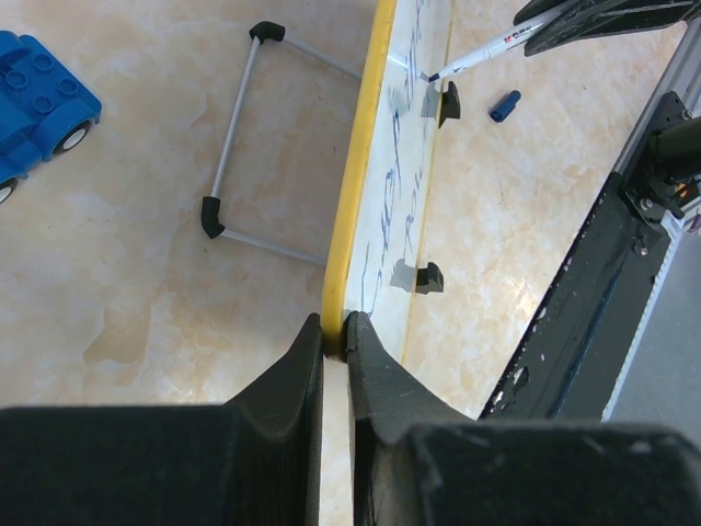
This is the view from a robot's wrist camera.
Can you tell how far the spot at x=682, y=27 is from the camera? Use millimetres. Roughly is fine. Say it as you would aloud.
Six hundred fifty-seven millimetres.
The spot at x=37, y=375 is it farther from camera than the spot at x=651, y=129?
No.
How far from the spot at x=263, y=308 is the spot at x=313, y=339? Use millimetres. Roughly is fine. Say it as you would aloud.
One hundred eighty-nine millimetres.
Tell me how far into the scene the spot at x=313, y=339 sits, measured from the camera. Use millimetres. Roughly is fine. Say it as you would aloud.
One hundred nineteen millimetres.
